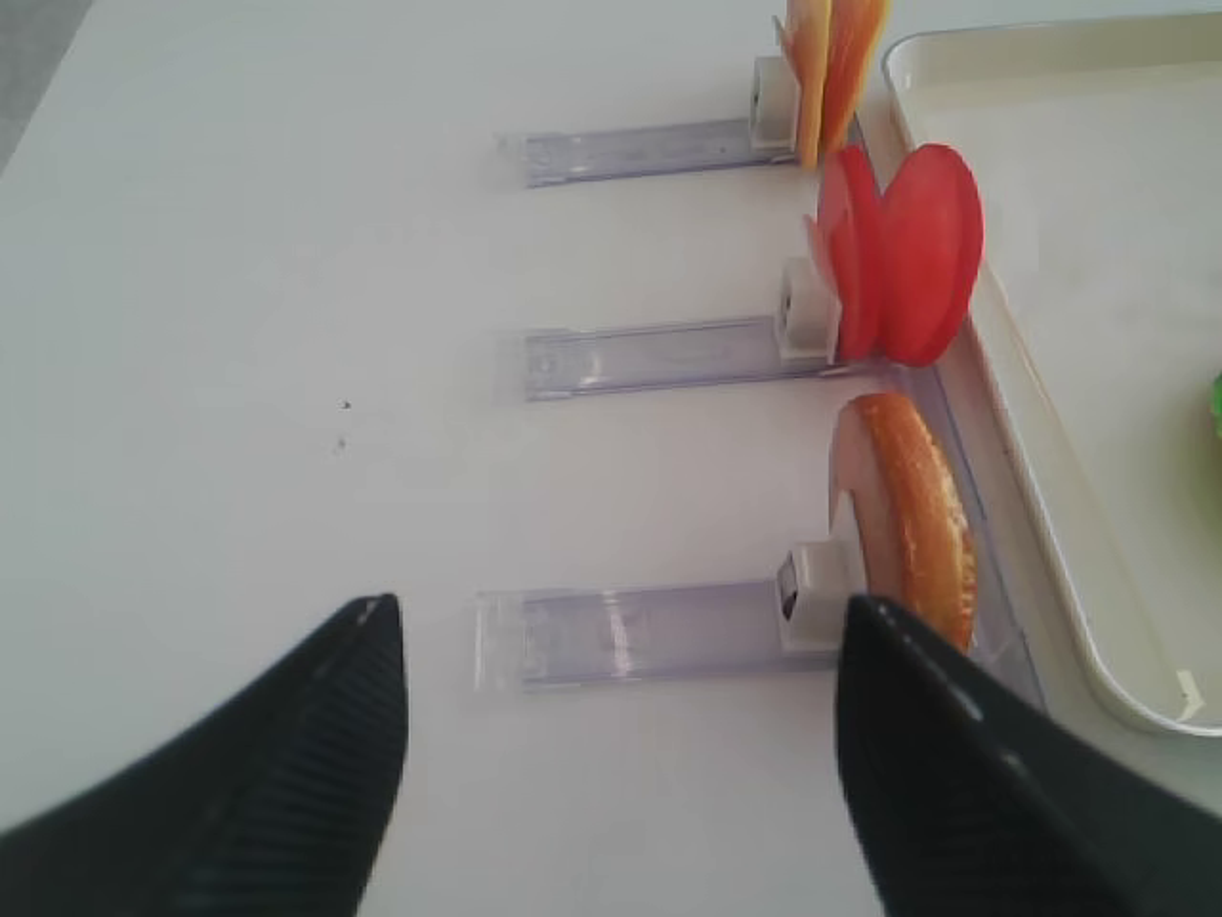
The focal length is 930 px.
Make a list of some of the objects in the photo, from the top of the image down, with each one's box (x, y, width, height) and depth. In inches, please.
- orange toy carrot slice: [819, 0, 71, 153], 15.9 in
- orange toy carrot slice: [783, 0, 49, 168], 16.1 in
- white plastic tray: [884, 13, 338, 724], 18.0 in
- clear plastic rail: [504, 118, 290, 69], 19.2 in
- red toy tomato slice: [880, 145, 103, 222], 13.3 in
- red toy tomato slice: [808, 147, 78, 214], 13.4 in
- clear plastic rail: [525, 315, 336, 86], 15.9 in
- brown toy sausage: [829, 394, 149, 257], 9.4 in

